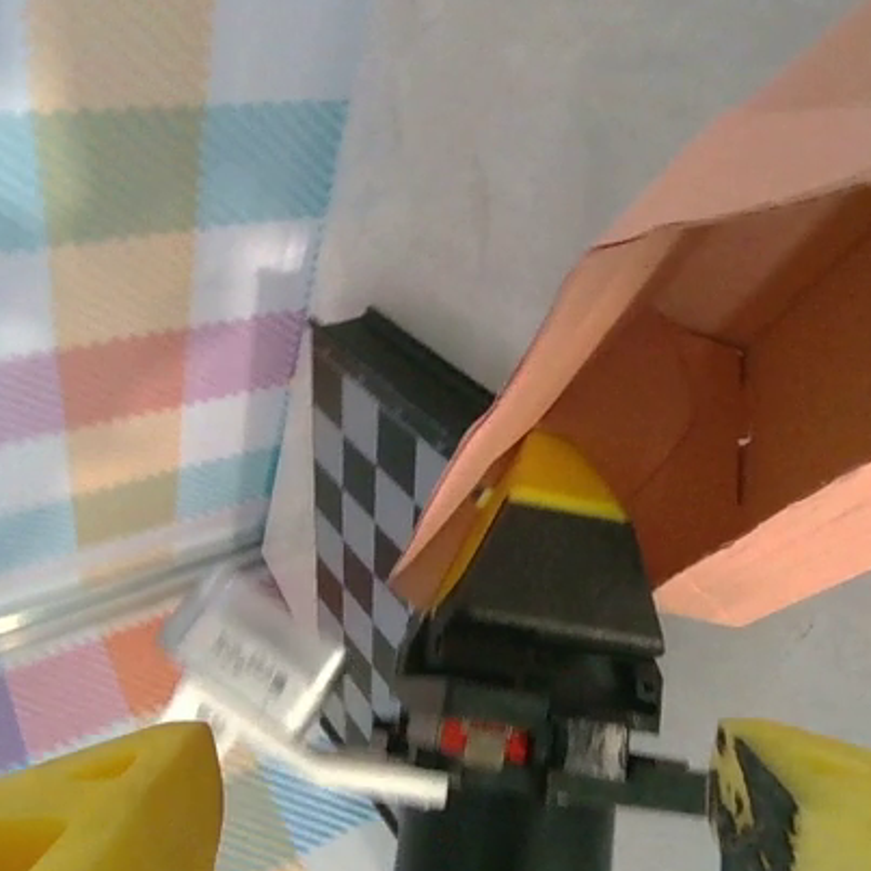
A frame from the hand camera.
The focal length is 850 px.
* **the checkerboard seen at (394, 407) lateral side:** Left
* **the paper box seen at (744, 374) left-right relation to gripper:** Right
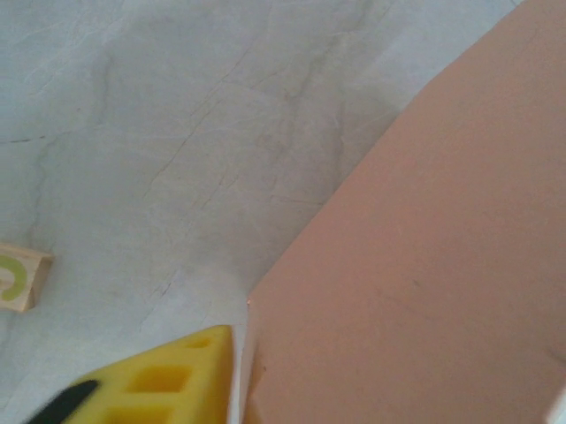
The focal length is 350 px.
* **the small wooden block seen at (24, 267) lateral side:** Left
